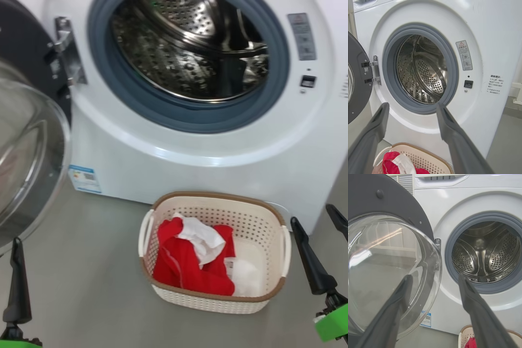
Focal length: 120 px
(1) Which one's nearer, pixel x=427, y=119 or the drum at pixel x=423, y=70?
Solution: pixel x=427, y=119
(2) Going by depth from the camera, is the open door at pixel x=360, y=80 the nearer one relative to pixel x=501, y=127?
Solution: Yep.
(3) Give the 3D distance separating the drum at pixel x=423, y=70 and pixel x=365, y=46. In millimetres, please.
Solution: 400
